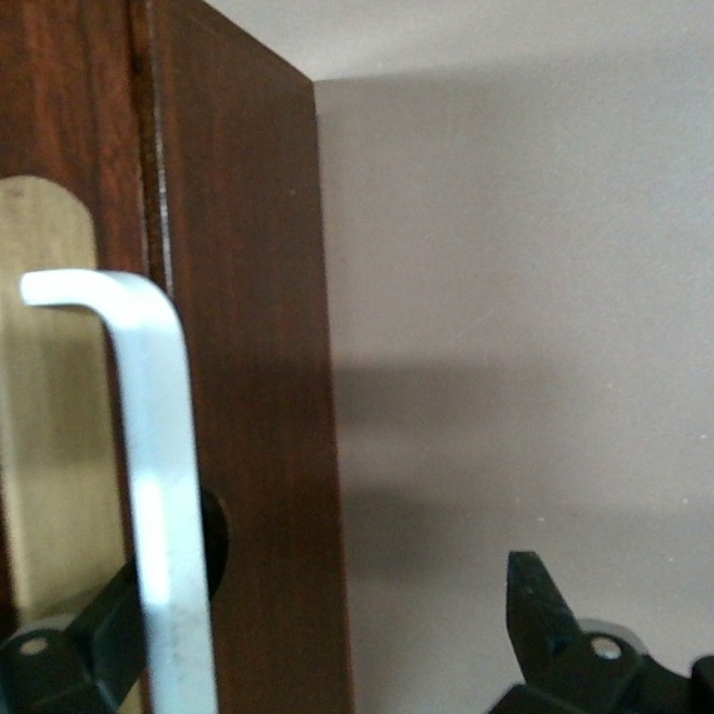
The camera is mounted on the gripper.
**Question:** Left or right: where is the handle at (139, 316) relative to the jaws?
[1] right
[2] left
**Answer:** 2

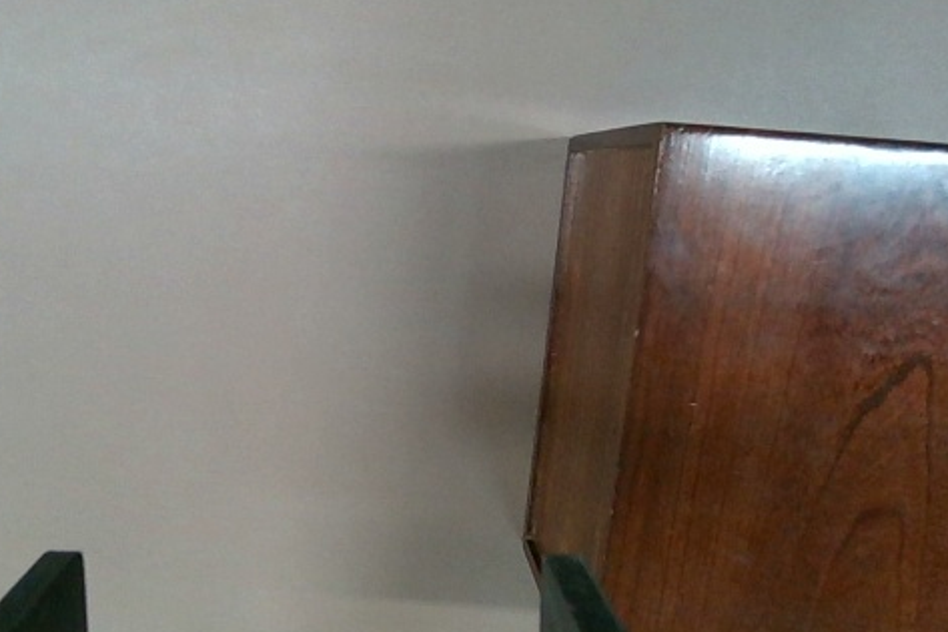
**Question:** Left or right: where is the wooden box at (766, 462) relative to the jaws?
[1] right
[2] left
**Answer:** 1

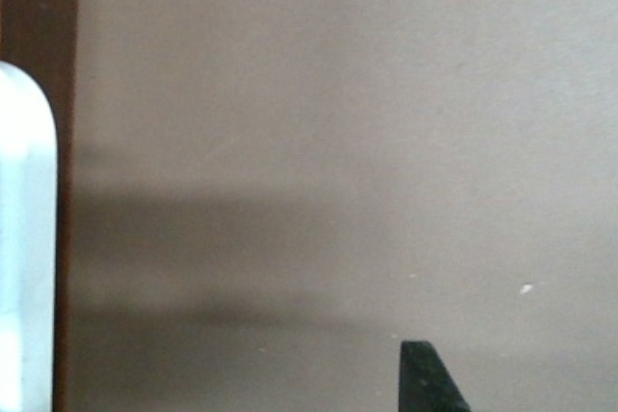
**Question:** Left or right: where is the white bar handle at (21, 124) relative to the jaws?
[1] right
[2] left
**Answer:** 2

